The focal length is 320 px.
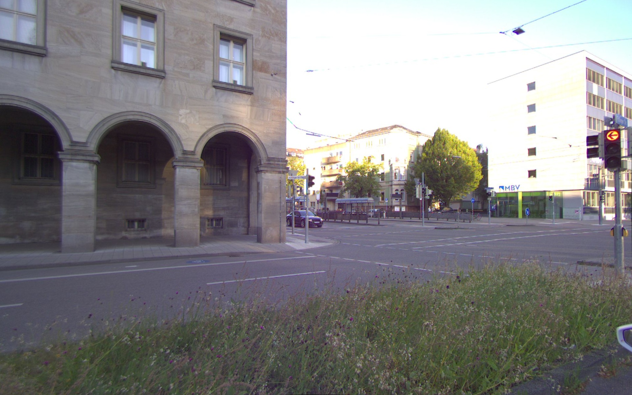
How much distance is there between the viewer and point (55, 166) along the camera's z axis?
13749 millimetres

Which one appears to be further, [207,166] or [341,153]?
[341,153]

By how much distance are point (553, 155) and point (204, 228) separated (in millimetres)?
51928

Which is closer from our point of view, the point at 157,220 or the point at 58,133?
the point at 58,133

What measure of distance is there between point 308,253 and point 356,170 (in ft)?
196

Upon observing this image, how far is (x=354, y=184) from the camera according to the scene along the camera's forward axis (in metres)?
60.6

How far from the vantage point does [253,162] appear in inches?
707

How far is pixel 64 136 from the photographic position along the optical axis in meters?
11.2

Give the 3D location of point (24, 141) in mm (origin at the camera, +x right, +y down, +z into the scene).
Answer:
(-12193, -2330, 13435)

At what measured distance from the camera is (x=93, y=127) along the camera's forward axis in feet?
37.9

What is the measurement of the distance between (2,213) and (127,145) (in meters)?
5.24

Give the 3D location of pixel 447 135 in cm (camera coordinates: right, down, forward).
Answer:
(2276, -1098, 5724)

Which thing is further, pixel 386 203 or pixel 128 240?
pixel 386 203

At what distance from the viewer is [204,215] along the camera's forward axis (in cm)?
1684

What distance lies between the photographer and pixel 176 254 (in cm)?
1132

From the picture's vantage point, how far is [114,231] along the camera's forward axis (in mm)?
14789

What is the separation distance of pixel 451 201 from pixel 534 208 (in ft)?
86.8

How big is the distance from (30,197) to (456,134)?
6276cm

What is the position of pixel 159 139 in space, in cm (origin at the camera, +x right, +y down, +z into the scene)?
(-774, -283, 1579)

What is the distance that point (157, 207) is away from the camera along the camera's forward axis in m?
15.7

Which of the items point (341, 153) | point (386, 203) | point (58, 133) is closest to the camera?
point (58, 133)

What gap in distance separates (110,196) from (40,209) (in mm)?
2511

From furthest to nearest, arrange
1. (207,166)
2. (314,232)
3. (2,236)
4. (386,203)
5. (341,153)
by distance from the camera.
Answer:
1. (341,153)
2. (386,203)
3. (314,232)
4. (207,166)
5. (2,236)
